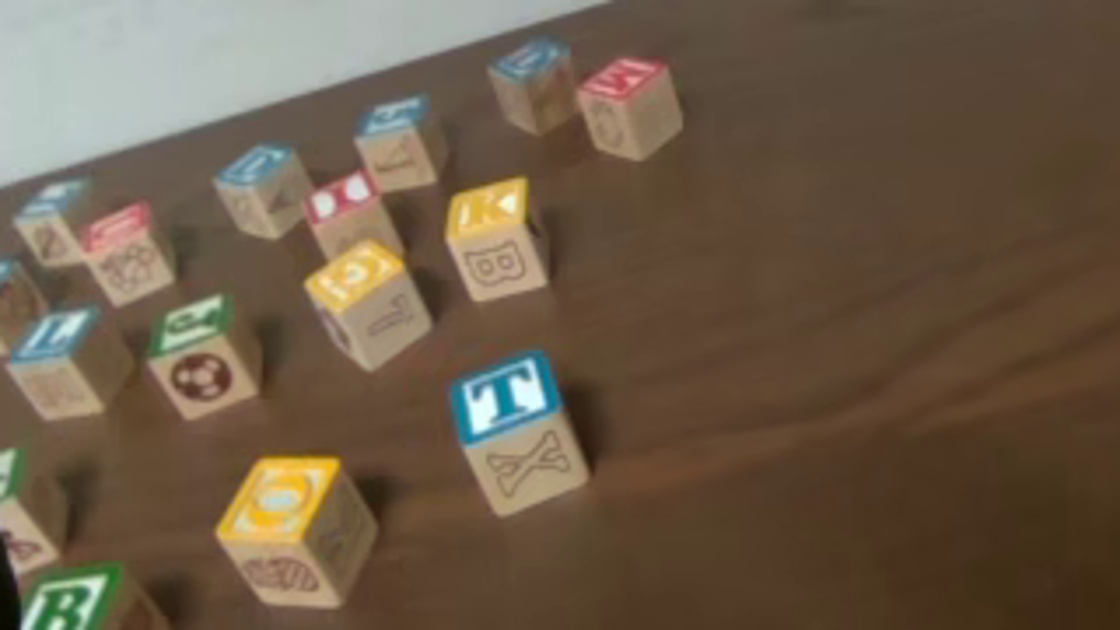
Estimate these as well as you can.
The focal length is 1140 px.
Where along the depth axis is the yellow-faced cube at column 295, row 526, counting from the camera in inches? Number only.
12.2

how wide would u say the yellow-faced cube at column 295, row 526 is
Report lengths in inches. Number only.
1.8

What's the camera's distance to the pale block at column 92, row 624 in inches? Number only.
11.9

